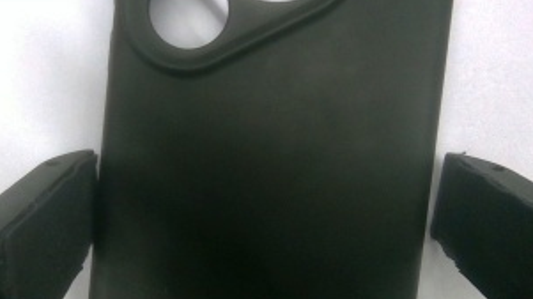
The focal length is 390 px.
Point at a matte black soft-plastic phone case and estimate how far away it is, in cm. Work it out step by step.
Location: (270, 126)
Opposite edges: (106, 125), (433, 153)
Apparent size = √((433 − 106)² + (153 − 125)²) = 328 px
Actual size ≈ 7.0 cm
Depth = focal length × actual size / apparent size = 390 × 7.0 / 328 = 8.3 cm
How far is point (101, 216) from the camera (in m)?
0.083
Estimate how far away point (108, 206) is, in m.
0.082
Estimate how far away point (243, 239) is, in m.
0.082
